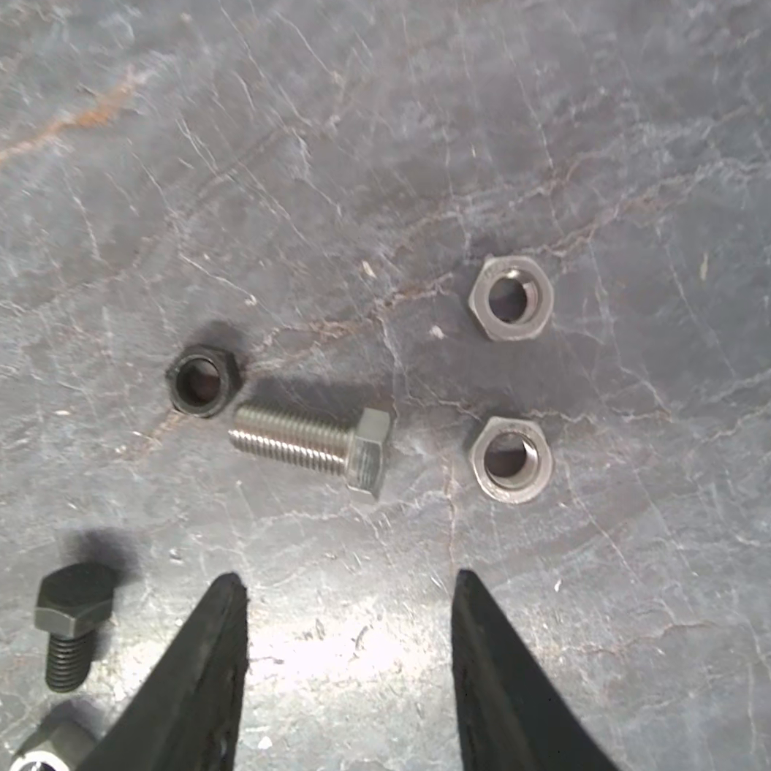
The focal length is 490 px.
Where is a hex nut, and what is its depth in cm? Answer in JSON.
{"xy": [514, 297], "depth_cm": 16.0}
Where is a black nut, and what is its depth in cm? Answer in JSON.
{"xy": [202, 375], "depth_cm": 16.5}
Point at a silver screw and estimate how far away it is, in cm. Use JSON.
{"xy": [275, 433], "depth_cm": 15.2}
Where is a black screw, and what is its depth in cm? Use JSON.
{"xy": [76, 589], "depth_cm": 15.7}
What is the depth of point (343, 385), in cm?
16.5
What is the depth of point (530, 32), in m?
0.161
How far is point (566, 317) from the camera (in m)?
0.159
